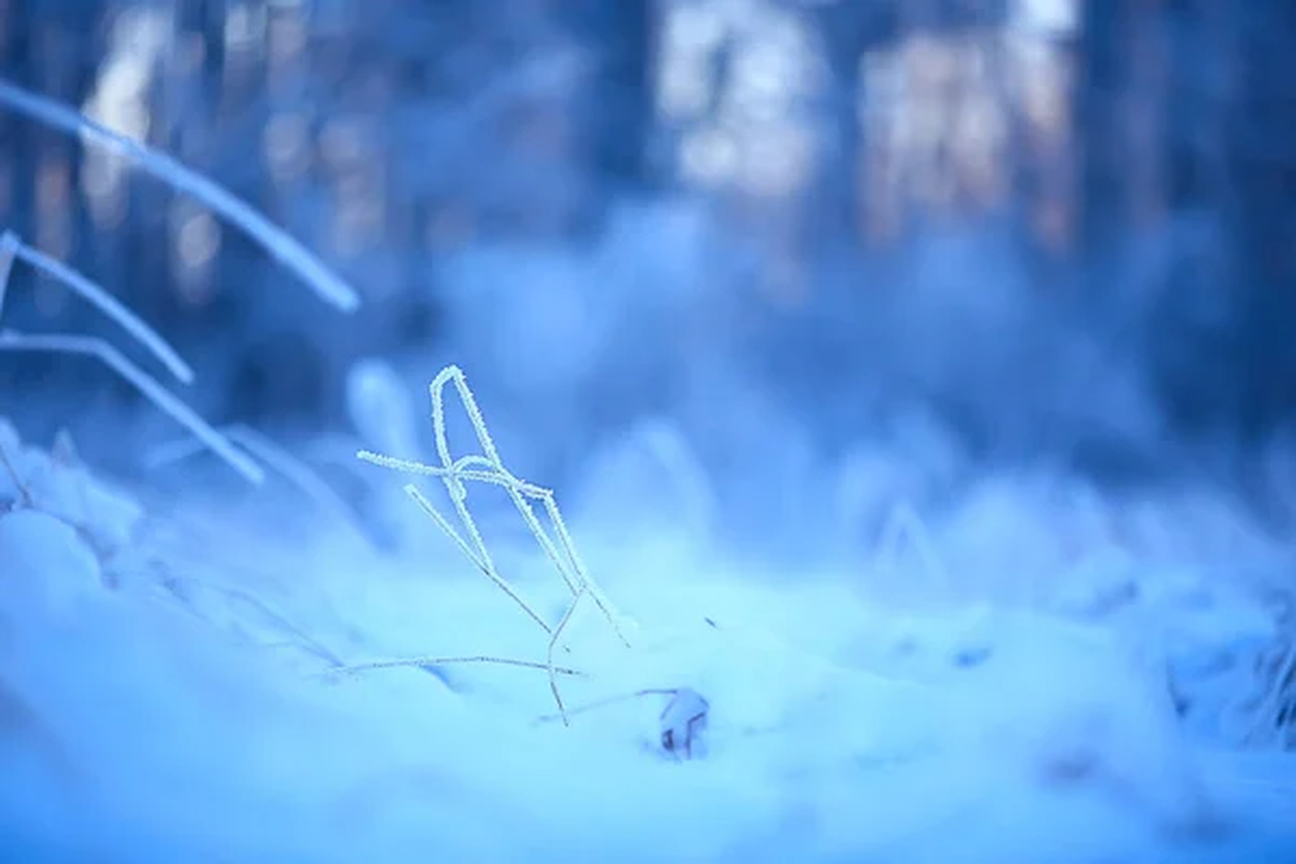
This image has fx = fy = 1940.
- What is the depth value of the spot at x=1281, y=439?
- Approximately 85.1 centimetres.
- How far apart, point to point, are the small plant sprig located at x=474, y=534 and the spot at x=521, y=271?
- Approximately 17.9 centimetres.
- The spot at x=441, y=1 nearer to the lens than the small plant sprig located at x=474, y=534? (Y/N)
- N.
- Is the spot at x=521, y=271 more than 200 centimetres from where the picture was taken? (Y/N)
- N.
